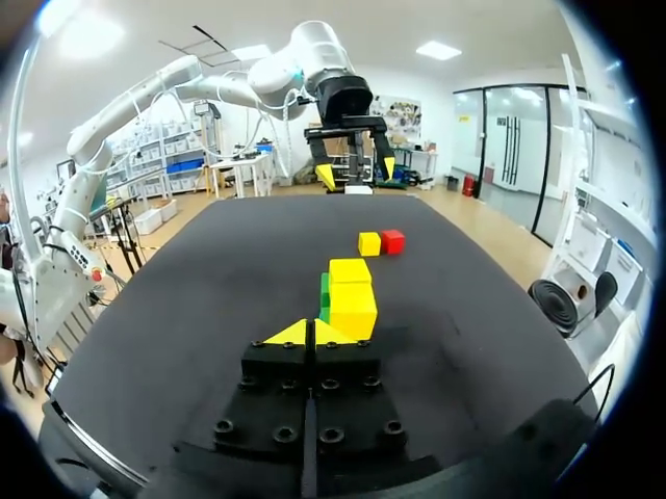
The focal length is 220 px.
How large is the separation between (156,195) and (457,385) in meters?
5.475

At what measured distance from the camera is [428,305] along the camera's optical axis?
0.811 ft

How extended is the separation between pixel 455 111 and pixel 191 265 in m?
5.552

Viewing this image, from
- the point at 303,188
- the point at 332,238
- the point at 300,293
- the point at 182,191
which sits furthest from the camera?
the point at 182,191

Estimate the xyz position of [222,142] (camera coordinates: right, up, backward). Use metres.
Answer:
(-1.940, 1.997, -3.798)

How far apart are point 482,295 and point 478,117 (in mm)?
4820

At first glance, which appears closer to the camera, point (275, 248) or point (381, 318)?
point (381, 318)

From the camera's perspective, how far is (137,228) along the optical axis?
220.3 cm

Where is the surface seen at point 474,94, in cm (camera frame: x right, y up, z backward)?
(318.2, 304.5, -286.9)

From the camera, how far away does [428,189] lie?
3884 mm

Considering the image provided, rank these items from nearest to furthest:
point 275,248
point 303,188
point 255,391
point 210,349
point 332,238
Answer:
point 255,391 < point 210,349 < point 275,248 < point 332,238 < point 303,188

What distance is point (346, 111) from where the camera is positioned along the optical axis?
0.288 m

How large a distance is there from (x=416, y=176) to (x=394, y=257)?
4.327 meters

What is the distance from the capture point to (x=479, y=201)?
3.405m

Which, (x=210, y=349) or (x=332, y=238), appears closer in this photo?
(x=210, y=349)

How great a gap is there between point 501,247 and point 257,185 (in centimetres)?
294.3

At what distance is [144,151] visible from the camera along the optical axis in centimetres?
346.5

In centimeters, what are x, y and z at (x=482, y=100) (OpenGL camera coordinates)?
(321.6, 279.8, -272.0)

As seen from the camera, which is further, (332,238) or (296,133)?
(296,133)

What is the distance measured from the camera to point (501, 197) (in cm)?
294.2

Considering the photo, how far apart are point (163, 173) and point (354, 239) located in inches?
175.23

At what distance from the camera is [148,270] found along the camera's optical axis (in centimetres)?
31.1

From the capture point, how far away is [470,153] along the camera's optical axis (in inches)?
139.92
